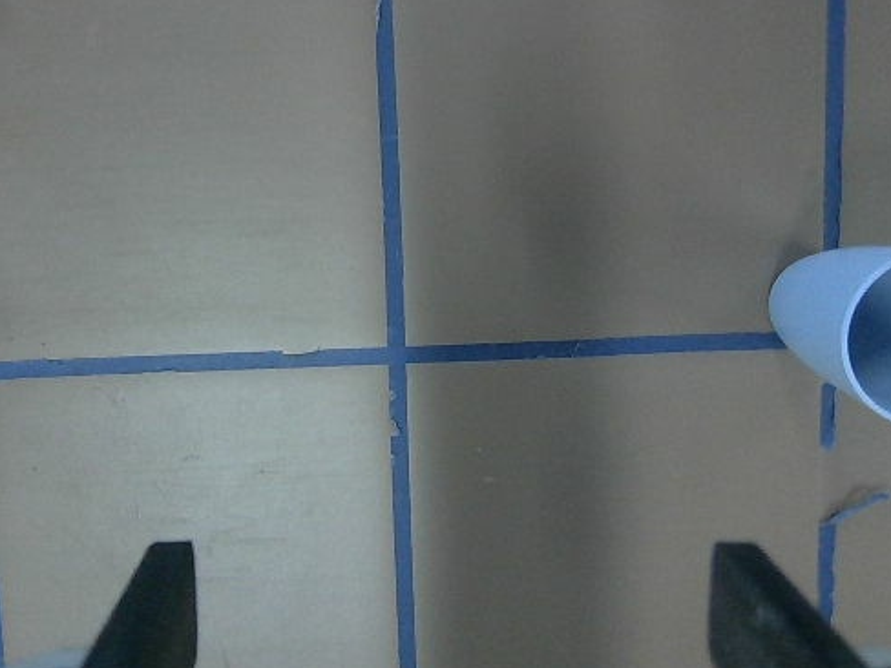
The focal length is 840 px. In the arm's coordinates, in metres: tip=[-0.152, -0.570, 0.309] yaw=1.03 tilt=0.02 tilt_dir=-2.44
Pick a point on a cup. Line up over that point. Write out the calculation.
Cup: pixel (870, 351)
Spot straight below the gripper: (415, 306)
Error right in the image ≈ 0.243 m
Error up in the image ≈ -0.024 m
Image right, in the arm's axes = (cos(yaw), sin(yaw)) = (cos(1.03), sin(1.03)) = (0.515, 0.857)
Image up, in the arm's axes = (-sin(yaw), cos(yaw)) = (-0.857, 0.515)
Move = error right · image right + error up · image up = 0.243 · (0.515, 0.857) + (-0.024) · (-0.857, 0.515) = (0.146, 0.196) m
Goal = tip + move = (-0.152, -0.570) + (0.146, 0.196) = (-0.006, -0.374) m
Length of the move = √(0.146² + 0.196²) = 0.244 m
Lined up before moving (within 0.02 m)? 0.244 ≥ 0.02, so no
